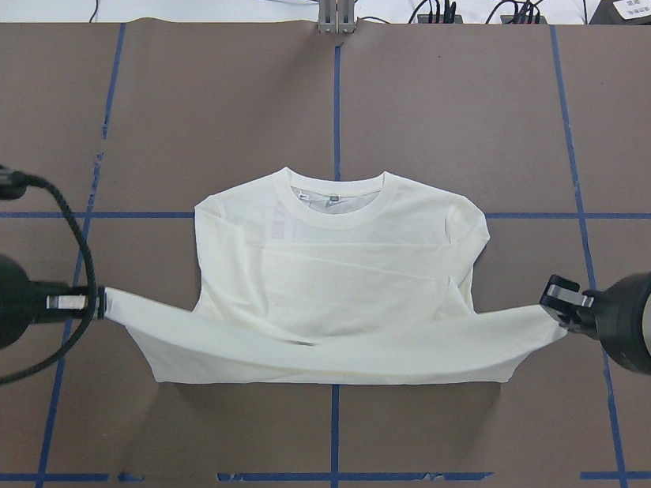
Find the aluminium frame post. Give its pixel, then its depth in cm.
(336, 16), 99.1 cm
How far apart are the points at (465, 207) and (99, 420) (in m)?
0.64
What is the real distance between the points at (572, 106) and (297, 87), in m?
0.49
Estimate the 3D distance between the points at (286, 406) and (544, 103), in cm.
68.8
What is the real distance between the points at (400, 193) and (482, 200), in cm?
13.5
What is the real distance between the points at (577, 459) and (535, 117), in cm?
57.7
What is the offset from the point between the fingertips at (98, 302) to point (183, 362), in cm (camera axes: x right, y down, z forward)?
3.1, 8.4, 16.9
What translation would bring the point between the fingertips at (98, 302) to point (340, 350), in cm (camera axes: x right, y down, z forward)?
23.2, 6.0, 11.0
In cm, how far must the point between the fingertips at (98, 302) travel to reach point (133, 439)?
31.3
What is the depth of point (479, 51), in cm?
102.4
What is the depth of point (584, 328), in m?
0.46
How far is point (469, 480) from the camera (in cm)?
75.8
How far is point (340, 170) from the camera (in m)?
0.93
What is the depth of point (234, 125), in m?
0.96
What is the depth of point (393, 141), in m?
0.95
